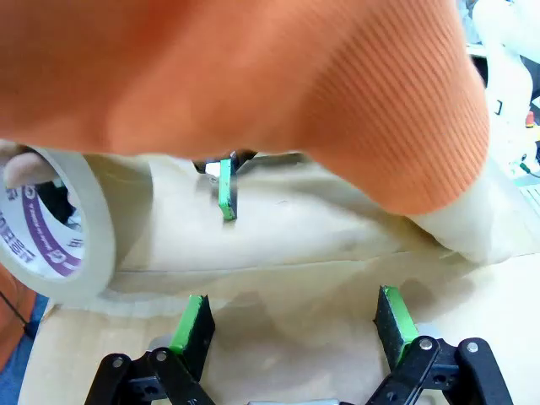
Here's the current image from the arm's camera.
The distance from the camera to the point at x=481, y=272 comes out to 0.247 m.
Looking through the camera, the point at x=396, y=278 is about 0.271 m away.
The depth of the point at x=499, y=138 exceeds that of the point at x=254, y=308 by 0.270 m.
